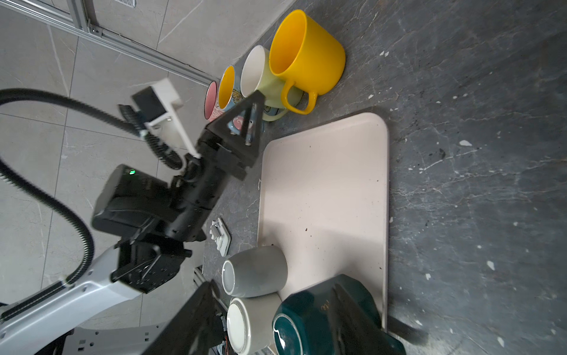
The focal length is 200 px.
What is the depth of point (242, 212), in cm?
54.4
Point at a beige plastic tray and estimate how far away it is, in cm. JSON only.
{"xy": [323, 193], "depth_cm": 32.3}
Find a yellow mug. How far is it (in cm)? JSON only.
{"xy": [308, 57], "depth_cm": 26.9}
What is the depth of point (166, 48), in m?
0.695
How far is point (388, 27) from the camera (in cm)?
26.7
